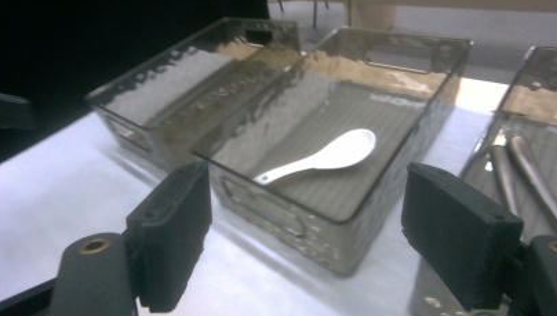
How far does the camera sit from the spot at x=229, y=123?
1: 45.9 cm
2: 28.3 cm
3: 74.4 cm
2
If I'm looking through this camera, how far away is the spot at x=247, y=43?
1: 50.7 cm
2: 23.3 cm
3: 10.7 cm
1
need distance the spot at x=179, y=22 to the spot at x=229, y=123
1: 43.2 cm
2: 66.7 cm
1
